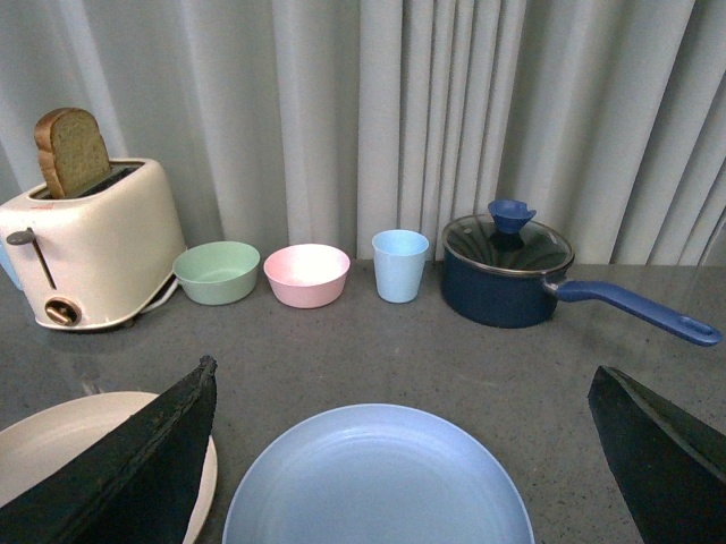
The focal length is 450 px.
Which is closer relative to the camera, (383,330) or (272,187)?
(383,330)

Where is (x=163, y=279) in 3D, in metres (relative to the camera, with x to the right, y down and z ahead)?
(-0.276, 0.003, 0.622)

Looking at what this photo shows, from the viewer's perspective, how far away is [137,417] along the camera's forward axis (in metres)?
0.079

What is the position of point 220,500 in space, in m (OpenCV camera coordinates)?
(-0.118, 0.184, 0.370)

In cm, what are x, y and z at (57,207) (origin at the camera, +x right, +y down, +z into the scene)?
(-32.9, -7.5, 48.1)

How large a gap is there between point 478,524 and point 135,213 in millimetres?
506

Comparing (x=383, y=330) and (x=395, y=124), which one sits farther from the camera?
(x=395, y=124)

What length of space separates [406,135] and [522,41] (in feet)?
0.607

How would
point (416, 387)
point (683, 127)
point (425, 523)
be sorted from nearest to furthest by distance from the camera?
point (425, 523) → point (416, 387) → point (683, 127)

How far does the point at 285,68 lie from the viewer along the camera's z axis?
56.8 cm

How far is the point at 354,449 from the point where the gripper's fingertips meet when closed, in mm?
333

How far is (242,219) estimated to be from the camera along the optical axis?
2.273 feet

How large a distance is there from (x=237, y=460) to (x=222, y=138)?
42.5 cm

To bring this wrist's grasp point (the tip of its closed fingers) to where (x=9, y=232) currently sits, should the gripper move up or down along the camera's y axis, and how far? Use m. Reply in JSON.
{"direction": "up", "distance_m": 0.070}

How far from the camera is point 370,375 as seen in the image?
0.496 meters

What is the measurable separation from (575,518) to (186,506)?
1.216ft

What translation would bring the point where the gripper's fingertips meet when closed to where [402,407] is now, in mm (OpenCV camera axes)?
(28, 100, 324)

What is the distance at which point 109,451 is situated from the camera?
2.78 inches

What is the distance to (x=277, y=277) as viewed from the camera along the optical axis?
0.636 m

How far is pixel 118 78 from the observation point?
0.591 metres

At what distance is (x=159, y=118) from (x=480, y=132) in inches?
17.90

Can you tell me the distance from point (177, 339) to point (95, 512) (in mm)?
521

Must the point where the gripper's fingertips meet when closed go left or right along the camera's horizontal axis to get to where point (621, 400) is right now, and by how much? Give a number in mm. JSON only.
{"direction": "right", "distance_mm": 43}

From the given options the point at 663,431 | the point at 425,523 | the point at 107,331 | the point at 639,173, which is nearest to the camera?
the point at 663,431

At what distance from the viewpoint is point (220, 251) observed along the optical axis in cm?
67.4

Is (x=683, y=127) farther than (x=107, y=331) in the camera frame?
Yes

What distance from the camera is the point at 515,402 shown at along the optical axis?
1.524ft
